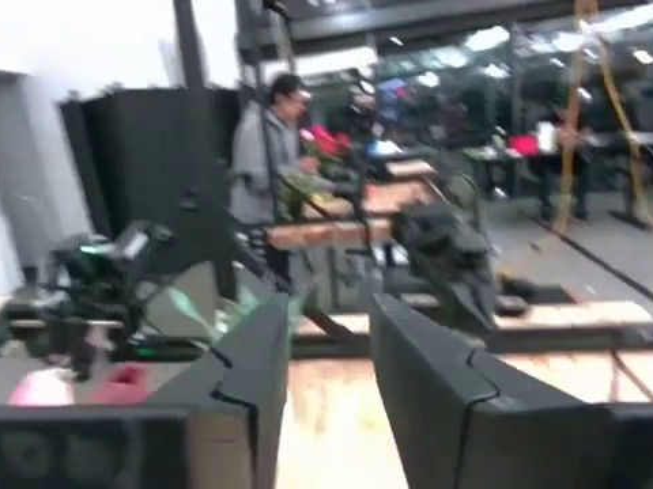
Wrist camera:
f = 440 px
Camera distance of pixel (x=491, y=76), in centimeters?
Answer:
423.0
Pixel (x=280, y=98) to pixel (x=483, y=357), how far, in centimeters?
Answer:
219.8
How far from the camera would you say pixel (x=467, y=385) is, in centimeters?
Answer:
6.5
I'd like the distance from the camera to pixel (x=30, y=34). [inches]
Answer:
155.6
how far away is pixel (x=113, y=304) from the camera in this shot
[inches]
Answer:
32.2
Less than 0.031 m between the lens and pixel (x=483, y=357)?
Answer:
no
